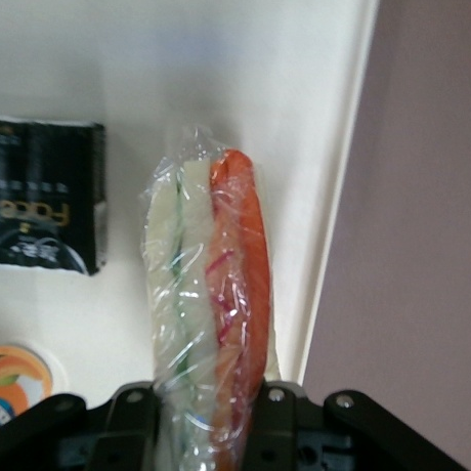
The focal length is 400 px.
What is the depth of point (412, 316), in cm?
23.7
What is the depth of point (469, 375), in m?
0.25
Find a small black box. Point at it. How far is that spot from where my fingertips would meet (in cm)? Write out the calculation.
Where the fingertips would meet: pixel (218, 361), depth ~ 15.5 cm
Small black box: pixel (41, 168), depth ~ 17.7 cm
Ahead = object depth - fingertip depth = 17.7 - 15.5 = 2.2 cm
Right of the fingertips ~ -8.1 cm
Down from the fingertips ~ -7.9 cm
Total distance = sqrt(ahead**2 + right**2 + down**2) = sqrt(2.2**2 + (-8.1)**2 + (-7.9)**2) = 11.5 cm
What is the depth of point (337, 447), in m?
0.09
